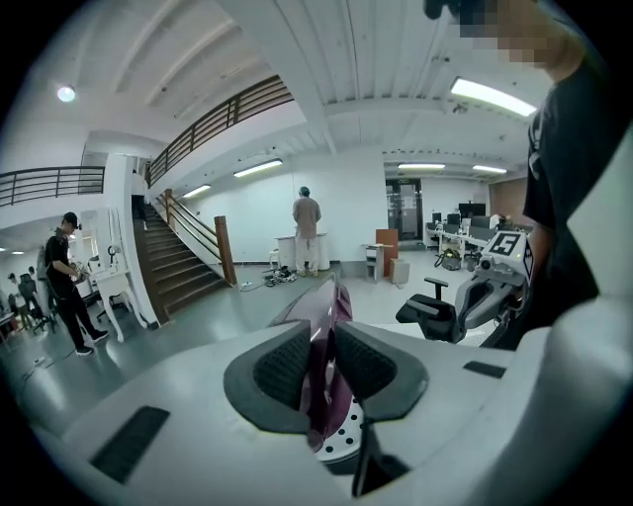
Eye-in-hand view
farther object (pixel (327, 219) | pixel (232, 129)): pixel (327, 219)
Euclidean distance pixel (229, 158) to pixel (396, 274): 3.82 metres
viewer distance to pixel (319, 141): 2.59 metres
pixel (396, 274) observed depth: 2.49 metres
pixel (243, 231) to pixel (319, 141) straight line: 2.85 metres
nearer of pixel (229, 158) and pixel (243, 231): pixel (229, 158)
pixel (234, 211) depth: 3.63 metres
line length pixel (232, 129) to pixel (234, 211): 2.18 metres
